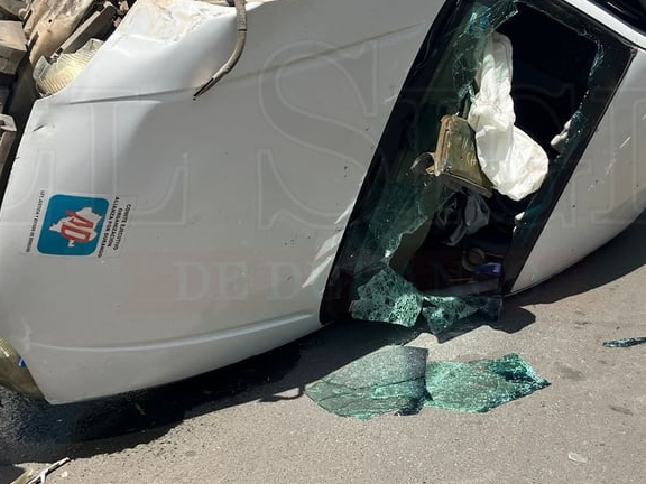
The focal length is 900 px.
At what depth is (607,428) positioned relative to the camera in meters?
3.36

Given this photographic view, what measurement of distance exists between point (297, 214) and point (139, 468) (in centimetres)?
106

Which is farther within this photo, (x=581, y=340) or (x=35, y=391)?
(x=581, y=340)

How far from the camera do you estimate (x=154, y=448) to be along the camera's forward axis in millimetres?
3356

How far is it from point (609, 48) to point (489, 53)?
623 mm

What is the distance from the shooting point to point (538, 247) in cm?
421

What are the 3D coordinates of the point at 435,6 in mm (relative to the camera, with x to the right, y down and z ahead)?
(431, -903, 3376)

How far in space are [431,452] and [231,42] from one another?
1.59m

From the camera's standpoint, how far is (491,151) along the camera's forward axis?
368 cm

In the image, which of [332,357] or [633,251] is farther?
[633,251]

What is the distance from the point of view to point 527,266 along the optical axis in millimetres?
4255

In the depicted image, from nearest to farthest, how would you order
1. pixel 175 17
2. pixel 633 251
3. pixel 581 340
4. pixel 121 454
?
pixel 175 17 → pixel 121 454 → pixel 581 340 → pixel 633 251

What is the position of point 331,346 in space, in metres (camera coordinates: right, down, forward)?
(0.04, 0.46, 4.02)

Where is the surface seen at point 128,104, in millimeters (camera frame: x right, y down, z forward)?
(-604, -428, 2804)

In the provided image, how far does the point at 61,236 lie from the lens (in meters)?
2.89

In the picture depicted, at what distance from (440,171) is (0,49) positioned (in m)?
1.66

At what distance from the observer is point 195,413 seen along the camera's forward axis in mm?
3560

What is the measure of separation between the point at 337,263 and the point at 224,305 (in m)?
0.57

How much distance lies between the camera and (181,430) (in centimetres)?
346

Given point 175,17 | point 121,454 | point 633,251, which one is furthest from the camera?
point 633,251

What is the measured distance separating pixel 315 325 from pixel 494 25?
146 cm

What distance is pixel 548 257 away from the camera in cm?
436
